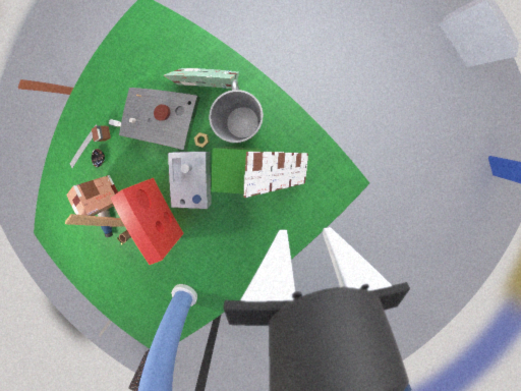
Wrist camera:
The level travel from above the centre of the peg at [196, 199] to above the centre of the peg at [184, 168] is 80 millimetres.
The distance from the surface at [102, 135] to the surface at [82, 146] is 145 millimetres.
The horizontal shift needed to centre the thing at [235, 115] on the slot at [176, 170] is 196 millimetres.
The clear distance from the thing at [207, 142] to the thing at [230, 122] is 50 millimetres.
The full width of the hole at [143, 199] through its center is 52 millimetres.
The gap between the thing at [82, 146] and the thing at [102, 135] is 21 millimetres.
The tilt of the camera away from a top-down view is 15°.
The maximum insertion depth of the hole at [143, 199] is 5 millimetres.
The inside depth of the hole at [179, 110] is 11 millimetres.
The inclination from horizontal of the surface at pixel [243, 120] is 0°.
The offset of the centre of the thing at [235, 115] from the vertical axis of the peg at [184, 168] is 166 millimetres.
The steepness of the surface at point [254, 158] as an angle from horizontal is 52°.
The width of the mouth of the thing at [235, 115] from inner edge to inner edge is 93 millimetres.
